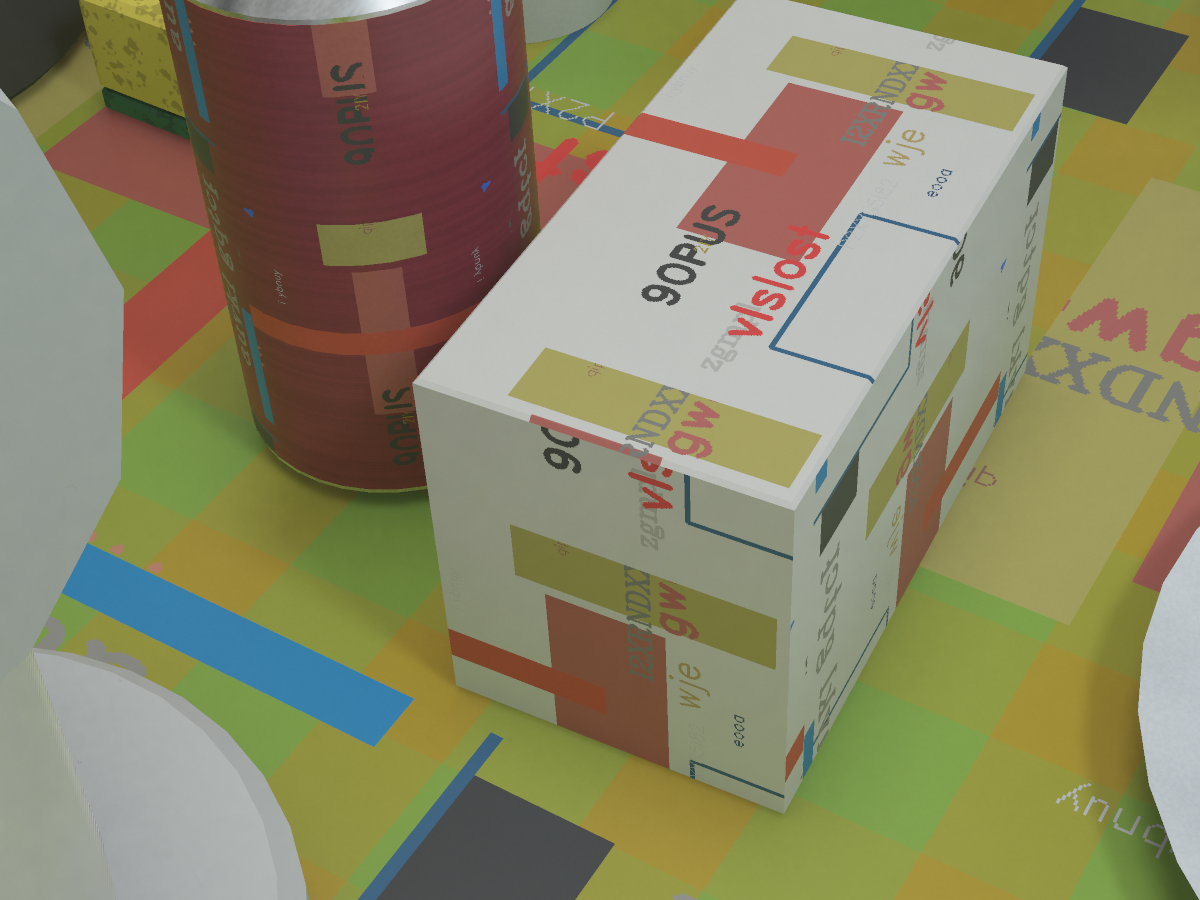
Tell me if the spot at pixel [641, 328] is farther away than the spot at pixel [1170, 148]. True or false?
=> False
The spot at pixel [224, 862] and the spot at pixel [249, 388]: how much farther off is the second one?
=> The gap is 4 inches.
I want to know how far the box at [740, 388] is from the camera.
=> Roughly 13 inches.
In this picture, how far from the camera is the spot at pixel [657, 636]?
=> The depth is 14 inches.
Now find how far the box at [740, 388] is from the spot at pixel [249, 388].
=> Looks like 5 inches.
